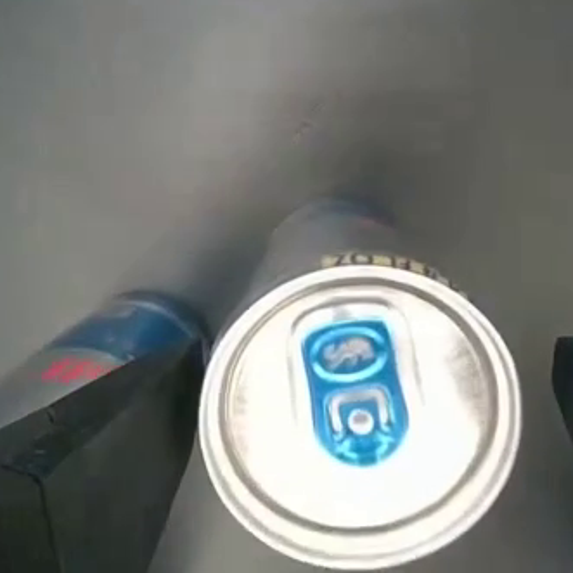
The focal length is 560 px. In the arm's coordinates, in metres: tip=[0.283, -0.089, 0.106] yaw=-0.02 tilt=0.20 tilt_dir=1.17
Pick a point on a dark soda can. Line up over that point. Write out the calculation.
Dark soda can: pixel (142, 324)
Going straight down, the gripper lands at: (388, 365)
Gap right in the picture ≈ -0.072 m
Gap up in the picture ≈ -0.013 m, ignoring height (the point only appears above the landing spot because of the viewpoint)
Picture right, in the arm's axes = (cos(yaw), sin(yaw)) = (cos(-0.02), sin(-0.02)) = (1.000, -0.020)
Picture up, in the arm's axes = (-sin(yaw), cos(yaw)) = (0.020, 1.000)
Move = gap right × picture right + gap up × picture up = -0.072 × (1.000, -0.020) + (-0.013) × (0.020, 1.000) = (-0.072, -0.012) m
New position = tip + move = (0.283, -0.089) + (-0.072, -0.012) = (0.211, -0.101) m
Distance to move = √((-0.072)² + (-0.012)²) = 0.073 m
Lined up before moving (within 0.02 m)? 0.073 ≥ 0.02, so no
